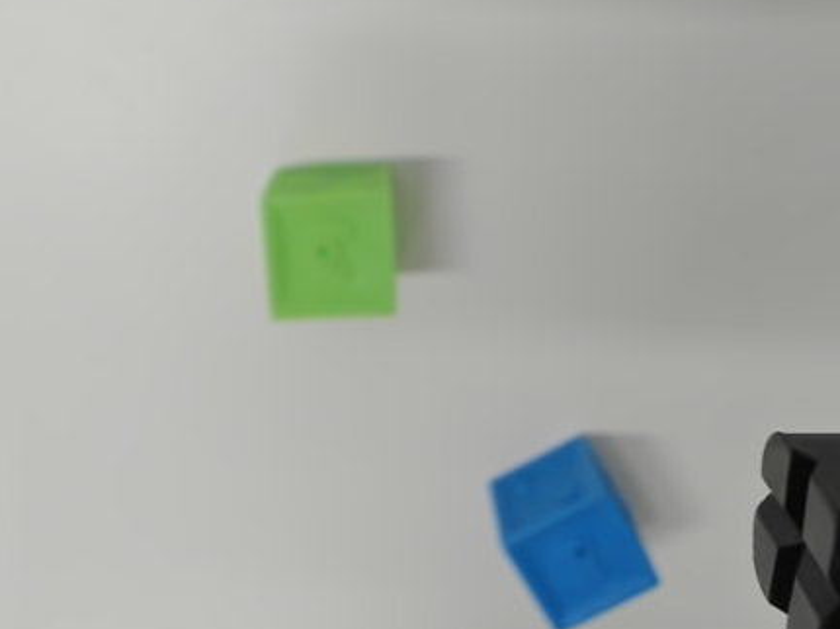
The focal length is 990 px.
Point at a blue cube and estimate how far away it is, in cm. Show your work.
Location: (575, 534)
Opposite edges: (512, 563), (626, 506)
Apparent span = sqrt((626 - 512)**2 + (563 - 506)**2) = 127 px
Physical span ~ 5.6 cm
Depth = focal length * physical span / apparent span = 990 * 5.6 / 127 = 43.7 cm
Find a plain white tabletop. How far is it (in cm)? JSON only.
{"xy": [42, 14], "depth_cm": 43.9}
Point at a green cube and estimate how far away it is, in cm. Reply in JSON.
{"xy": [331, 241], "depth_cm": 41.3}
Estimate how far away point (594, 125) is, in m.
0.45
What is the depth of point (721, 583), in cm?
50.4
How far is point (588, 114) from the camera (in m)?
0.45
